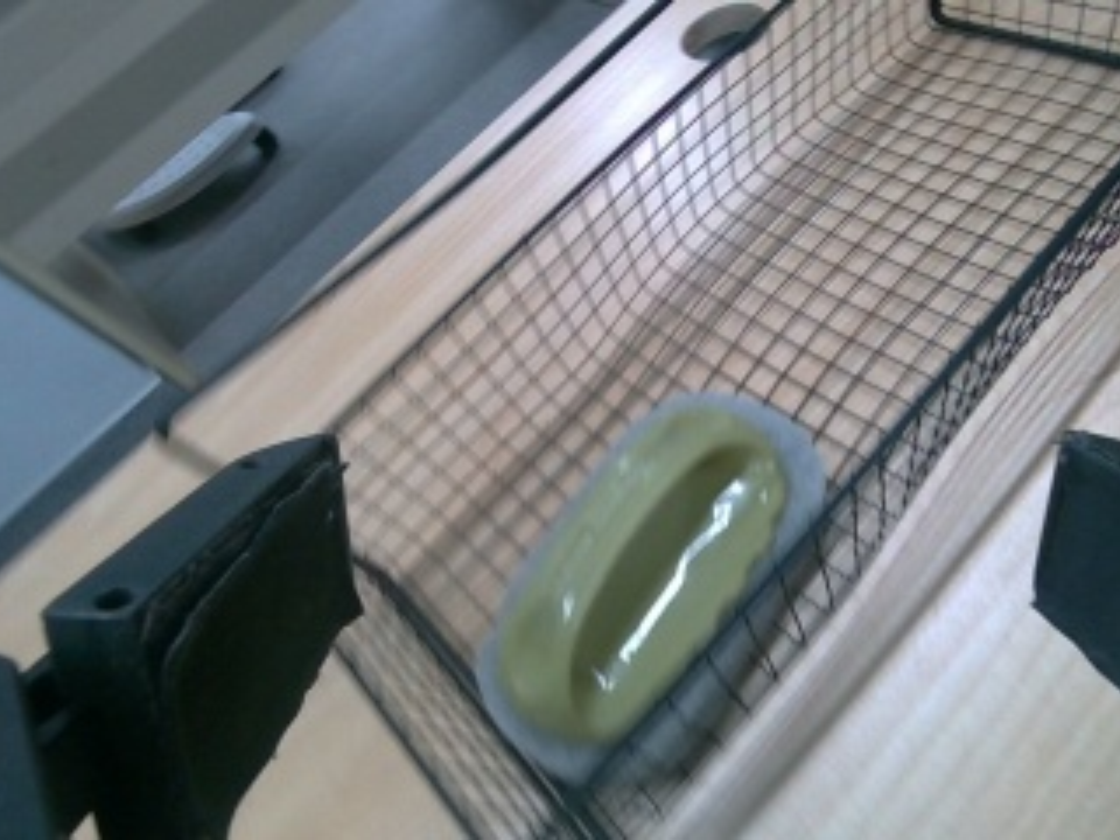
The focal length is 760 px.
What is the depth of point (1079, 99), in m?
0.312
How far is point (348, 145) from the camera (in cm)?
168.2
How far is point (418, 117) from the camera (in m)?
1.650
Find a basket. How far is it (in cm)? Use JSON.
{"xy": [817, 253], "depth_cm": 31.5}
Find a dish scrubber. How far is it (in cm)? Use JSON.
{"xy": [684, 519], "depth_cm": 23.2}
